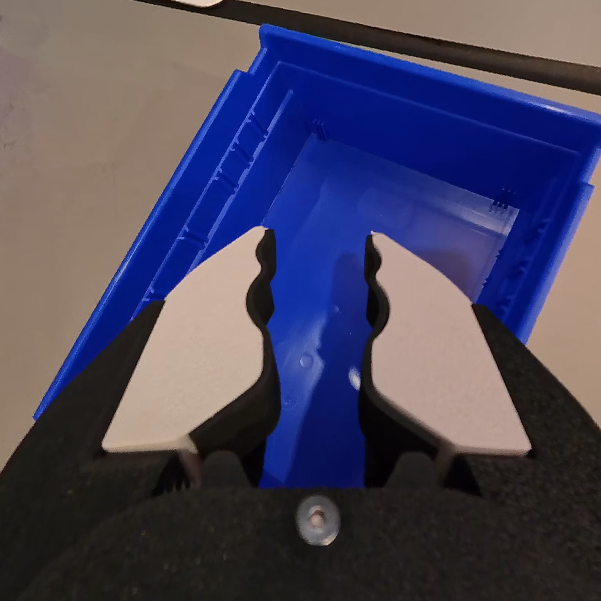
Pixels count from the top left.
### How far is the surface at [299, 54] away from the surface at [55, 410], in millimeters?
239 millimeters

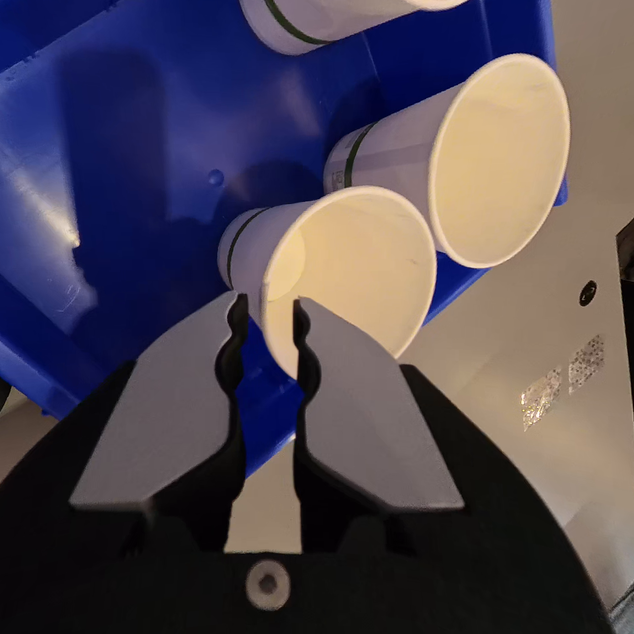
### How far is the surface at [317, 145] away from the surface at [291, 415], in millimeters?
176 millimeters

